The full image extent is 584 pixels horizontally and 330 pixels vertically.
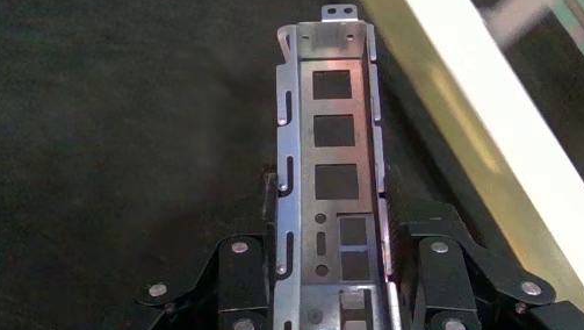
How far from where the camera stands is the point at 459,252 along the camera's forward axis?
0.379ft

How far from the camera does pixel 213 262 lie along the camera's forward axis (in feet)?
0.387

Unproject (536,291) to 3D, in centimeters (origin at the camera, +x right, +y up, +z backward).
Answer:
(5.2, -2.7, -10.5)

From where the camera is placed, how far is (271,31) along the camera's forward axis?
0.964 feet

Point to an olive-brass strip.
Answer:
(458, 105)

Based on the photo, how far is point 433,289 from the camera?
0.103 m

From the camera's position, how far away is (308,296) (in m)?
0.126

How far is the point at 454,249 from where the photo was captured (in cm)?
11.7

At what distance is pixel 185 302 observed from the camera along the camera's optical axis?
0.106m

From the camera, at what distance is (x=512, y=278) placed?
10.9 cm

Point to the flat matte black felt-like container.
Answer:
(40, 128)
